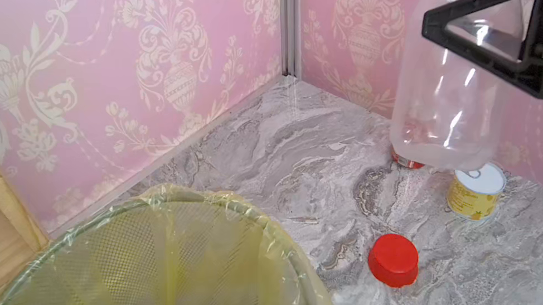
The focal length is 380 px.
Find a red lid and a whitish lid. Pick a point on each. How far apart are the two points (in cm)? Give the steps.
Red lid: at (393, 255), depth ≈ 55.2 cm
Whitish lid: at (482, 183), depth ≈ 59.8 cm
Difference in the image plane ≈ 18.3 cm
Depth difference = 59.8 - 55.2 = 4.6 cm
Straight-line distance = √(difference in the image plane² + depth difference²) = √(18.3² + 4.6²) = 18.9 cm
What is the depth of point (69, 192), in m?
0.670
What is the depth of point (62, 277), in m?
0.308
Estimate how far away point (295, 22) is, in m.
0.925
